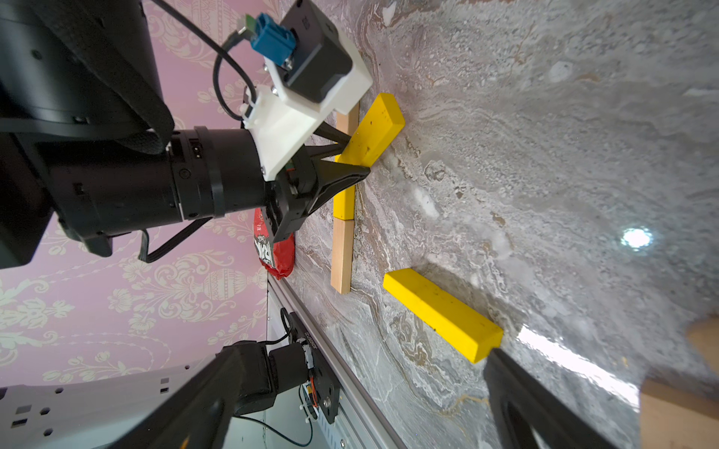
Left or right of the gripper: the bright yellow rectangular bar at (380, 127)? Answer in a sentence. Compared with the jaws, the bright yellow rectangular bar at (380, 127) is off to the right.
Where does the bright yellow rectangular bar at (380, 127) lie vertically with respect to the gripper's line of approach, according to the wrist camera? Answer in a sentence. To bring the jaws onto the bright yellow rectangular bar at (380, 127) vertically in the wrist view, the gripper should travel 5.9 cm up.
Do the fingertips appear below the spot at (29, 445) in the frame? No.
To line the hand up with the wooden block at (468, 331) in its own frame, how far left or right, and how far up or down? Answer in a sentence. To center the wooden block at (468, 331) on the tool axis, the gripper moves 6.8 cm right and 4.2 cm down.
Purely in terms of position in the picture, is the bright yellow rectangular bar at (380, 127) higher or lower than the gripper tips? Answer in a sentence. The bright yellow rectangular bar at (380, 127) is higher in the picture.
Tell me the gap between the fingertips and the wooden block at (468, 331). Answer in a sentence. Measured at the fingertips, my distance to the wooden block at (468, 331) is 9.5 cm.
